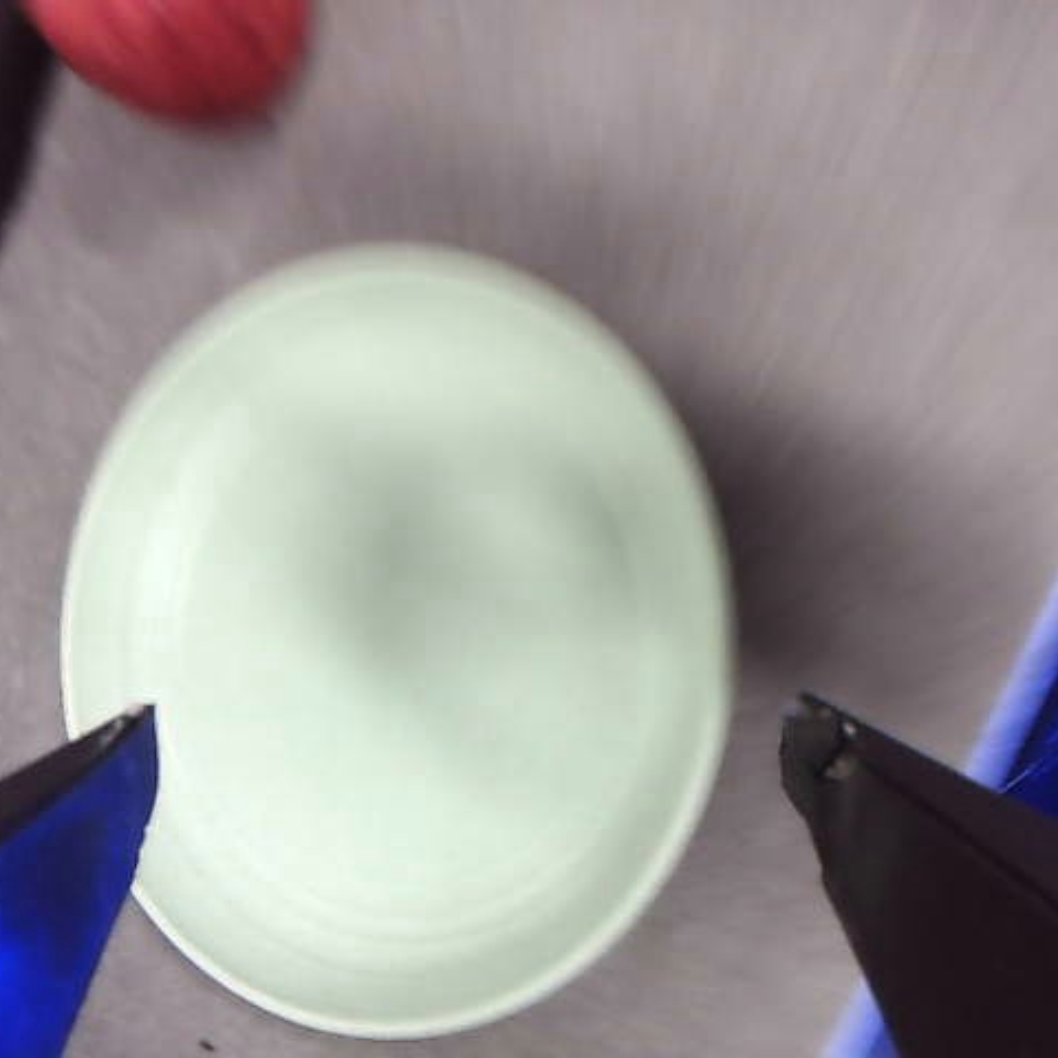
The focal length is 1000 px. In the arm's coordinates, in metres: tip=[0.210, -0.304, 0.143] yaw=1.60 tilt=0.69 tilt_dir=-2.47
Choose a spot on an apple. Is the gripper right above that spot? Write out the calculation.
Apple: pixel (173, 51)
Where the gripper would land: (722, 718)
Gap right in the image ≈ -0.127 m
Gap up in the image ≈ 0.184 m
Image right, in the arm's axes = (cos(yaw), sin(yaw)) = (cos(1.60), sin(1.60)) = (-0.029, 1.000)
Image up, in the arm's axes = (-sin(yaw), cos(yaw)) = (-1.000, -0.029)
Move = gap right × image right + gap up × image up = -0.127 × (-0.029, 1.000) + 0.184 × (-1.000, -0.029) = (-0.180, -0.132) m
Goal = tip + move = (0.210, -0.304) + (-0.180, -0.132) = (0.030, -0.436) m
Distance to move = √((-0.180)² + (-0.132)²) = 0.223 m
Lined up (within 0.02 m)? 0.223 ≥ 0.02, so no
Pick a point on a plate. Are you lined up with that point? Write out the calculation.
Plate: pixel (397, 638)
Where the gripper would land: (722, 718)
Gap right in the image ≈ -0.091 m
Gap up in the image ≈ 0.024 m
Image right, in the arm's axes = (cos(yaw), sin(yaw)) = (cos(1.60), sin(1.60)) = (-0.029, 1.000)
Image up, in the arm's axes = (-sin(yaw), cos(yaw)) = (-1.000, -0.029)
Move = gap right × image right + gap up × image up = -0.091 × (-0.029, 1.000) + 0.024 × (-1.000, -0.029) = (-0.021, -0.092) m
Goal = tip + move = (0.210, -0.304) + (-0.021, -0.092) = (0.189, -0.396) m
Distance to move = √((-0.021)² + (-0.092)²) = 0.094 m
Lined up (within 0.02 m)? 0.094 ≥ 0.02, so no
